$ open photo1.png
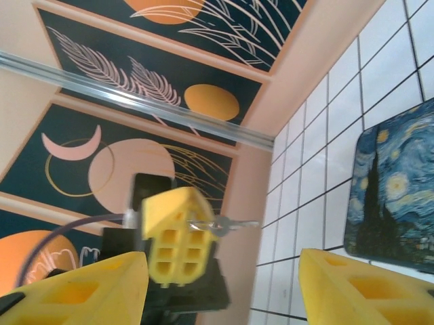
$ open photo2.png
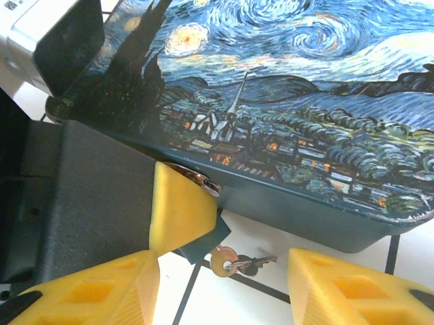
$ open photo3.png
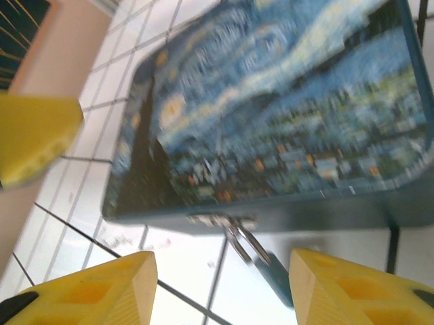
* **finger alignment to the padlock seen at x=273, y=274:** Right: 26 mm / down: 34 mm.
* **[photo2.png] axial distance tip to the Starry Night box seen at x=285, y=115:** 35 mm.
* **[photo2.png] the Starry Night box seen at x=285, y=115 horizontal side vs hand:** Right.
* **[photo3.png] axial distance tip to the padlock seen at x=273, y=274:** 25 mm.
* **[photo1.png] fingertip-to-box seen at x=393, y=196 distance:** 186 mm.
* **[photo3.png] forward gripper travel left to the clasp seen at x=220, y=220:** 27 mm.
